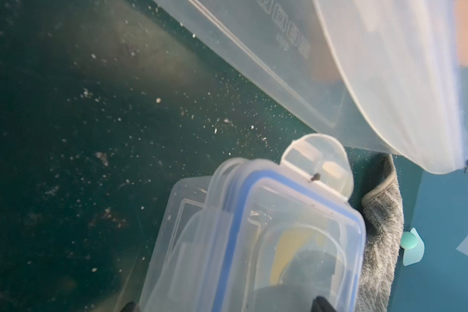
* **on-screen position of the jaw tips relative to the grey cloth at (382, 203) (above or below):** Below
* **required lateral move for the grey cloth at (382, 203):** Right
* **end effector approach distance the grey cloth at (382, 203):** 0.156 m
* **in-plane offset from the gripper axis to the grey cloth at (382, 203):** Right: 0.169 m, down: 0.066 m
